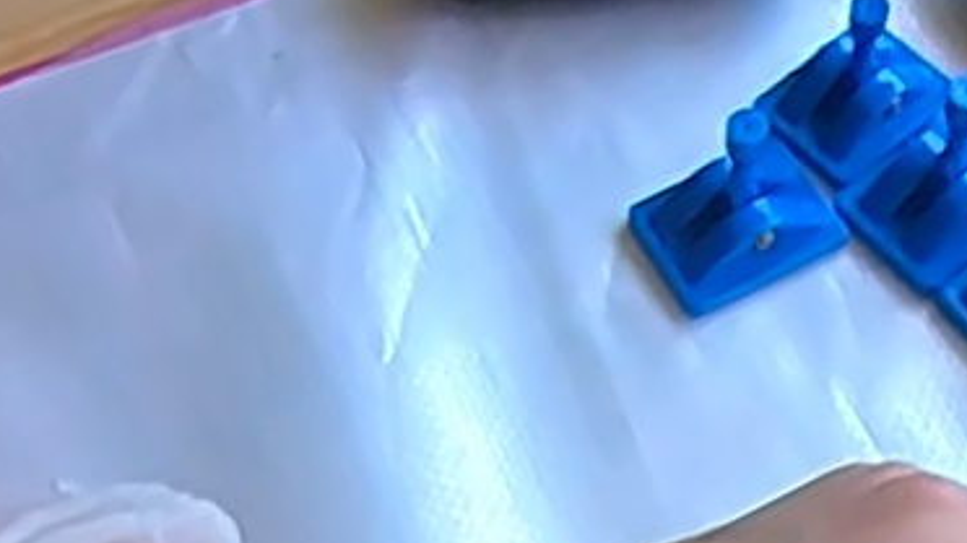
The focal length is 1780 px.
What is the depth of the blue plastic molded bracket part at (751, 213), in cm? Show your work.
Endpoints: (657, 278), (806, 167)
Actual size ≈ 4.4 cm
Size in pixels = √((806 - 657)² + (278 - 167)²) = 186 px
Distance from the camera = focal length × actual size / size in pixels = 1780 × 4.4 / 186 = 42.1 cm
